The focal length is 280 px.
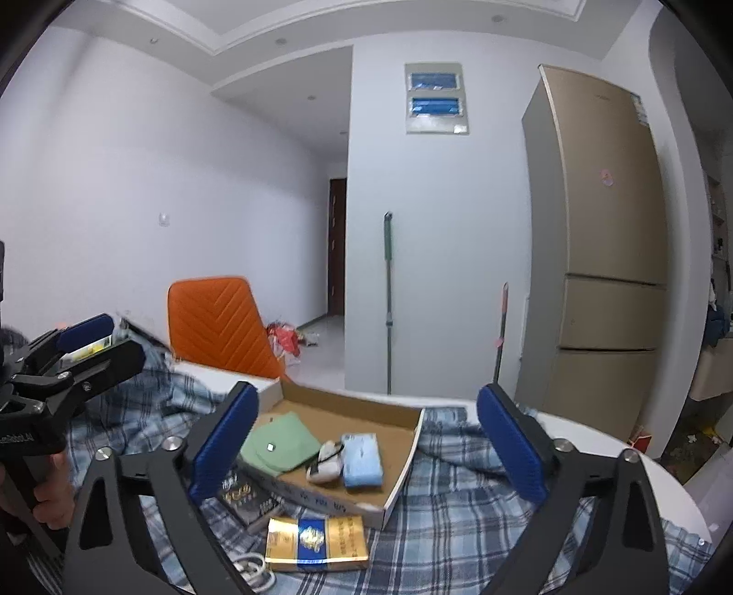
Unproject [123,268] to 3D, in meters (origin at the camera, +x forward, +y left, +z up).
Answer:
(1.248, 1.486, 0.229)

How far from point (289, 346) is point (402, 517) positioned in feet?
8.015

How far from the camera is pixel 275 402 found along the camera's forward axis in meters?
0.427

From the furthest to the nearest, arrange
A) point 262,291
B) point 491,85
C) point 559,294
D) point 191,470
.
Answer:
point 262,291 → point 491,85 → point 559,294 → point 191,470

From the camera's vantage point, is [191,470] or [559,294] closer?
[191,470]

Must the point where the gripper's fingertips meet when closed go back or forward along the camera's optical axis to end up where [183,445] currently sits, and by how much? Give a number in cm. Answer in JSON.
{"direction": "back", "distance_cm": 6.3}

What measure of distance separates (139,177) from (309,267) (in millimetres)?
2717

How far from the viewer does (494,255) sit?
1260mm

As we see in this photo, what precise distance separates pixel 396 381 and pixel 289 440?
4.054 ft

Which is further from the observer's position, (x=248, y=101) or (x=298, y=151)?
(x=298, y=151)

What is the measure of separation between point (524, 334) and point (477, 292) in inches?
13.35

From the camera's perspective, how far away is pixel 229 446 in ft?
0.269

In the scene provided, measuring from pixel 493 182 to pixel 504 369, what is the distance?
95.4 centimetres

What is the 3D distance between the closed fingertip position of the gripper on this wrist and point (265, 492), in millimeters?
201

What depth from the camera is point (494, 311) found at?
4.260 feet

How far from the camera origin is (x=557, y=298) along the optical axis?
33.07 inches

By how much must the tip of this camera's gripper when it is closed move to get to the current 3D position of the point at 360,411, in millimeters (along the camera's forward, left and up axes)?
(268, 8, -119)

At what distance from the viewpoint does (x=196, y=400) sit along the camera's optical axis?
14.54 inches

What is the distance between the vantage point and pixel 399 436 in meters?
0.361

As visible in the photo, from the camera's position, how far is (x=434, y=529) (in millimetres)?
200

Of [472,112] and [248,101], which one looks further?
[248,101]

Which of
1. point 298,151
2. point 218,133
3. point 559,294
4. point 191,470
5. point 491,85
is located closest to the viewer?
point 191,470

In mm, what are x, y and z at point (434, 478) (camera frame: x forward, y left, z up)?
(281, -83, -204)

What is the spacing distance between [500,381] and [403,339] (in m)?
0.575

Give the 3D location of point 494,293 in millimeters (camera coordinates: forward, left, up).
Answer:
(1286, -636, 63)

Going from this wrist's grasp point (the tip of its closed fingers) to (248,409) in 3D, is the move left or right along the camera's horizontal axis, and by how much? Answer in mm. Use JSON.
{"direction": "left", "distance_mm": 47}

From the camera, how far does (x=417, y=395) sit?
4.830 ft
